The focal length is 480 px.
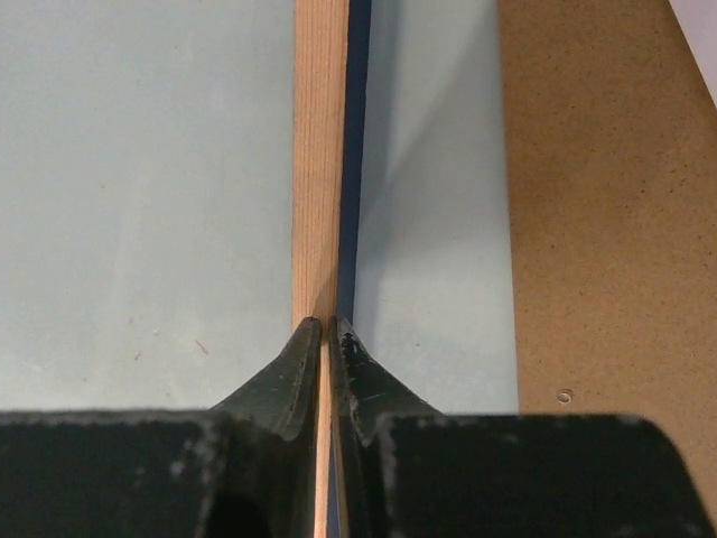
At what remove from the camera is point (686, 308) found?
132 mm

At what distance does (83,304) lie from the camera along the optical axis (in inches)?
8.18

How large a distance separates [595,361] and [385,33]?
0.11 m

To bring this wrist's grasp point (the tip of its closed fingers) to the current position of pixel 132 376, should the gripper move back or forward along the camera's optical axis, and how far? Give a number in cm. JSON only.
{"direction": "forward", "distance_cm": 6.3}

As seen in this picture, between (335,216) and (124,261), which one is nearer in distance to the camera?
(335,216)

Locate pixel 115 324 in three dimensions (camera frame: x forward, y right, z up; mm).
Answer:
(205, -107, -24)

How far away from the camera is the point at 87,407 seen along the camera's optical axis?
23.0cm

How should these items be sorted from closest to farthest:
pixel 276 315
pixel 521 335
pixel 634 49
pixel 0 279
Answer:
pixel 634 49 → pixel 521 335 → pixel 276 315 → pixel 0 279

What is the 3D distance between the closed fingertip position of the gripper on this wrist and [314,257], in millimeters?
23

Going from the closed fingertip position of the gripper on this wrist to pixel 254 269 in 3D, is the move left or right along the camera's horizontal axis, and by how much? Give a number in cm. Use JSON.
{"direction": "left", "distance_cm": 2.7}

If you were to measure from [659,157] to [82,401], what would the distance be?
0.839ft

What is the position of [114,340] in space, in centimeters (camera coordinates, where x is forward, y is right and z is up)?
(20.9, -11.0, -3.2)

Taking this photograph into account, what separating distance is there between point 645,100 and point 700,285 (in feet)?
0.16

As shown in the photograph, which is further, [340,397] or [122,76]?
[122,76]

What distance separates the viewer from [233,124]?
0.514ft

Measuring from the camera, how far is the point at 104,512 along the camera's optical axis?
29 millimetres

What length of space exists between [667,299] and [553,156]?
0.05 m

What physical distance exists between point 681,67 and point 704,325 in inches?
2.58

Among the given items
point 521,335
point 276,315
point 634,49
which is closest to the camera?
point 634,49

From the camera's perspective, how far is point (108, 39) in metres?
0.16

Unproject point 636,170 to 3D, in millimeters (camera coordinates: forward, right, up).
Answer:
(125, 70, 25)

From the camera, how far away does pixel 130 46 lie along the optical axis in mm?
159

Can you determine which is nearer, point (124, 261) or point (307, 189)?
point (307, 189)

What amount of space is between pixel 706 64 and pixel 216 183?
139mm

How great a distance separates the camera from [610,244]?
0.435 feet

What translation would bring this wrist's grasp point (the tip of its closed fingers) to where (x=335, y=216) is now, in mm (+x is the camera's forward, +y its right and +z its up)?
(0, 3, 34)

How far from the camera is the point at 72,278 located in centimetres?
20.5
